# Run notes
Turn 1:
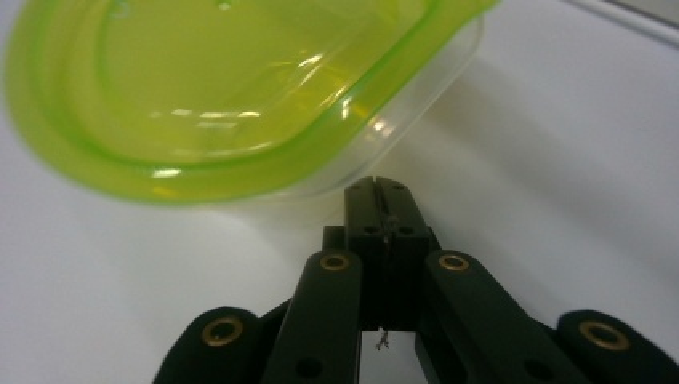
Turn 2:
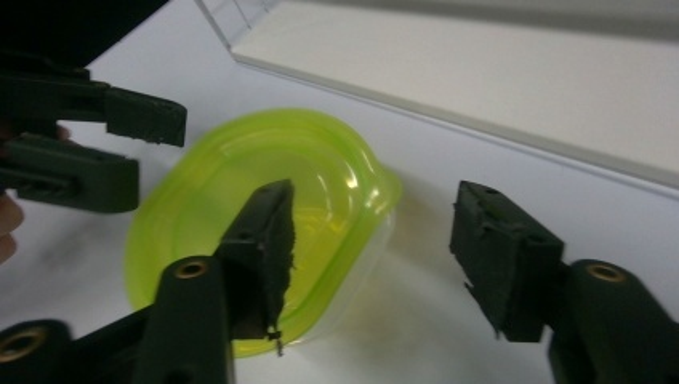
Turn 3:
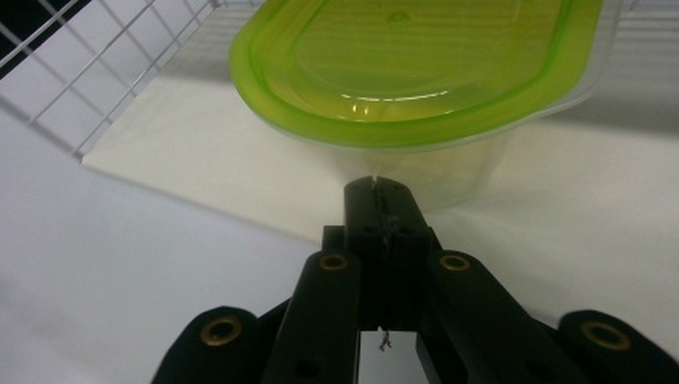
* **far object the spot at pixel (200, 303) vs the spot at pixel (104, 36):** The spot at pixel (104, 36)
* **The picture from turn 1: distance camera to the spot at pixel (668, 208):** 10.4cm
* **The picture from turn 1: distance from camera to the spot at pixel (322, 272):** 6.8cm
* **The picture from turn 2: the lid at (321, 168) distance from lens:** 13.7cm
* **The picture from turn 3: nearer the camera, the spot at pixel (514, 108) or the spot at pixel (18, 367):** The spot at pixel (514, 108)
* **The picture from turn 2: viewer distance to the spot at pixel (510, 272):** 7.2cm
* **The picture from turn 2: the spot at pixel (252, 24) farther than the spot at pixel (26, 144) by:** 19.8cm
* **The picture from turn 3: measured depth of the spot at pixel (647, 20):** 15.8cm
